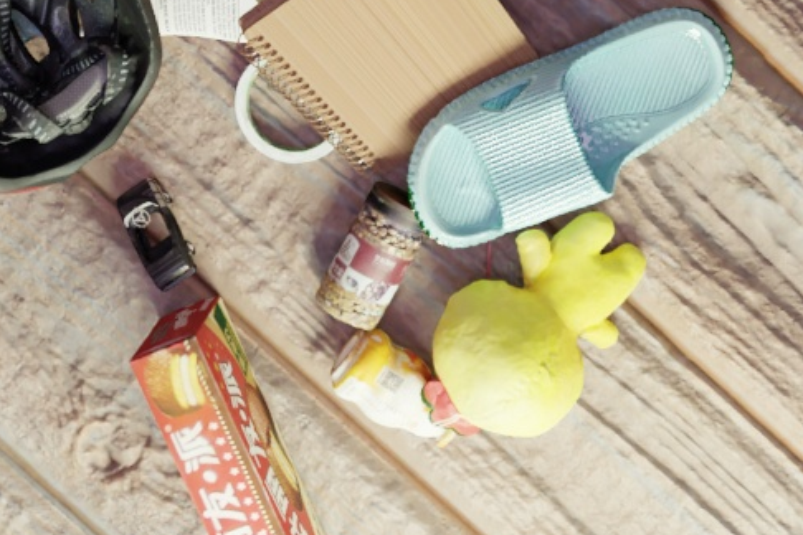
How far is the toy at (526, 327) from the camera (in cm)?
117.5
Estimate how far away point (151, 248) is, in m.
1.195
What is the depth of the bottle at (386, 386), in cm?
121.0
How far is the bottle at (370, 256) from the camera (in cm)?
119.9
